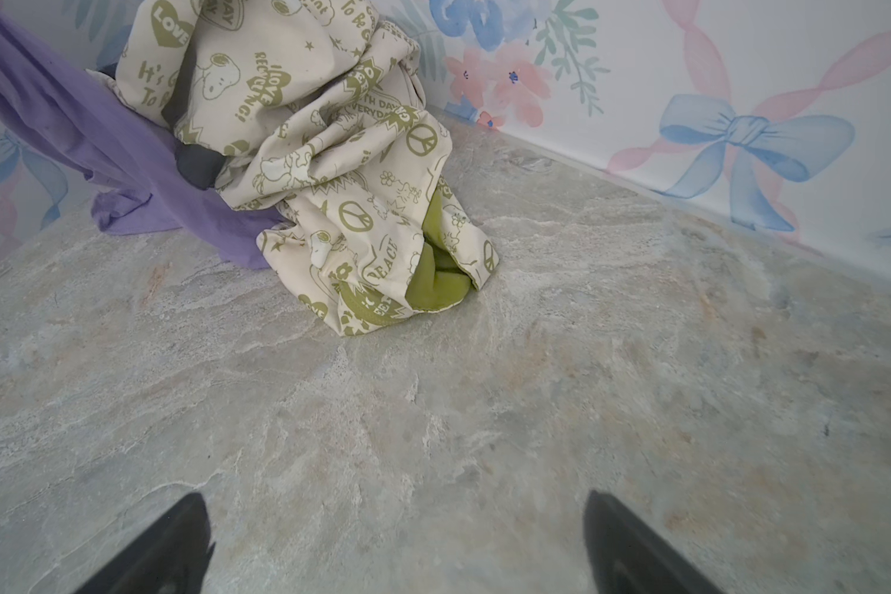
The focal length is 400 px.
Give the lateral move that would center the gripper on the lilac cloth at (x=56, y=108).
Estimate: 23 cm to the left.
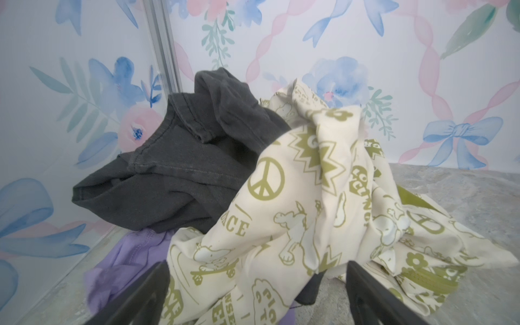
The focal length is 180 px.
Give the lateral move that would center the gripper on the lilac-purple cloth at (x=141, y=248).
Estimate: 15 cm to the left.
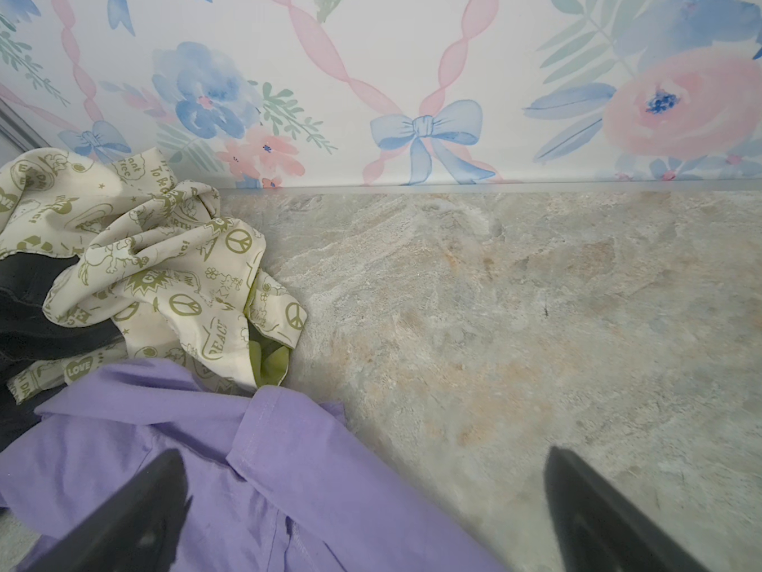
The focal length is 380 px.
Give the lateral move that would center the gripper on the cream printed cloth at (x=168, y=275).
Estimate: 20 cm to the left.
